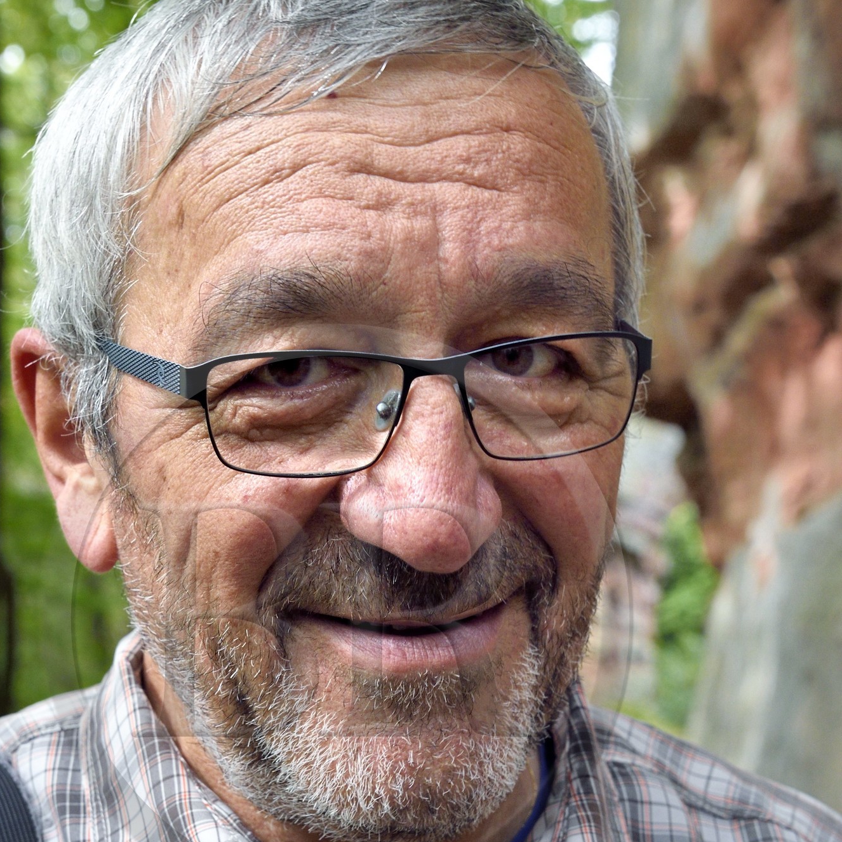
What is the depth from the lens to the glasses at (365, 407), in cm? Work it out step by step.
Opposite edges: (113, 366), (652, 348)
True size across the line of sight ≈ 16.0 cm
Size in the image = sqrt((652 - 113)^2 + (366 - 348)^2) = 539 px
Focal length ≈ 2120 px
Distance from the camera = focal length * true size / size in the image = 2120 * 16.0 / 539 = 62.9 cm
